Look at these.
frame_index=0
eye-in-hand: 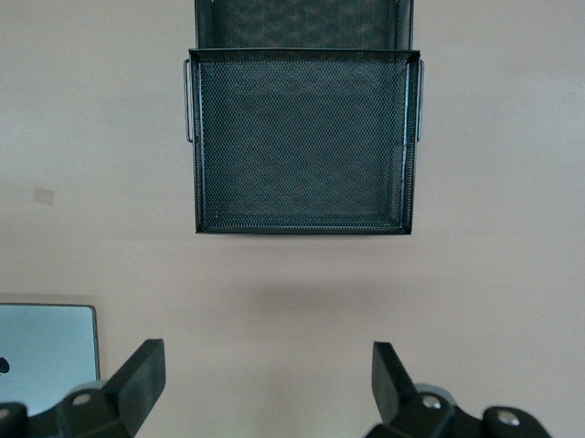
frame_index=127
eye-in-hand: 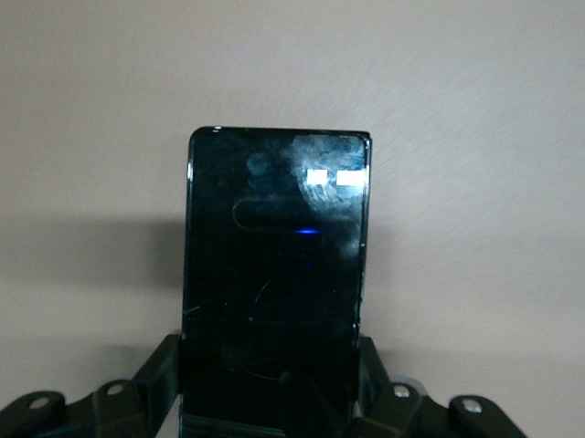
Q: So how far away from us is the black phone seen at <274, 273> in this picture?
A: 4.9 in
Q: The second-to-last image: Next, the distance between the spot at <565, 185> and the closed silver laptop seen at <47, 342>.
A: 34.2 in
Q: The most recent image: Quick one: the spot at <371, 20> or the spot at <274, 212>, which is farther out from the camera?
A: The spot at <371, 20>
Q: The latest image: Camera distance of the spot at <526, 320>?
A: 6.0 in
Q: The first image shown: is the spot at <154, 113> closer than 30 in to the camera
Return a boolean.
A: True
